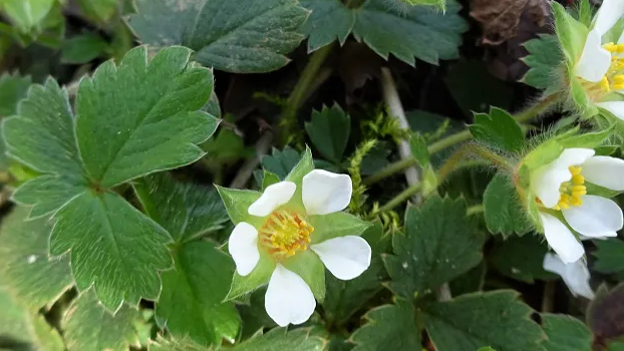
The camera is separated from the serrated green leaf at x=484, y=331 by 7 centimetres.
The camera is separated from the white flower at x=295, y=240 by 7 centimetres.
The camera is separated from point x=188, y=112 by 7 centimetres.
The camera is separated from point x=279, y=83 by 9 centimetres.
The camera is separated from point x=502, y=171 by 7 centimetres.
